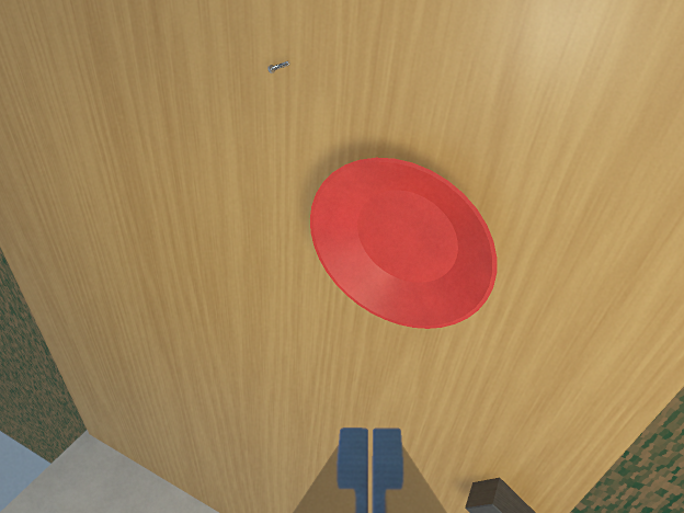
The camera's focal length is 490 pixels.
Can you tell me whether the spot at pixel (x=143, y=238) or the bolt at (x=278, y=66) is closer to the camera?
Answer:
bolt at (x=278, y=66)
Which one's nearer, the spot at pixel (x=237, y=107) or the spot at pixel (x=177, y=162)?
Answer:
spot at pixel (x=237, y=107)
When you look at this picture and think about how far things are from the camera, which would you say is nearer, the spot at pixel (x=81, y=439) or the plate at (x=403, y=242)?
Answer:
plate at (x=403, y=242)
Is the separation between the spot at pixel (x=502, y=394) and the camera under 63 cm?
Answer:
Yes.
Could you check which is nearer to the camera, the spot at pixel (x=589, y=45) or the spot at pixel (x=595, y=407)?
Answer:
spot at pixel (x=589, y=45)
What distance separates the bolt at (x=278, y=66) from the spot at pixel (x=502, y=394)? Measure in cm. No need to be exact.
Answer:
31
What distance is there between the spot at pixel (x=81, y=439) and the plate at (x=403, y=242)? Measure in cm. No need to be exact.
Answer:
98
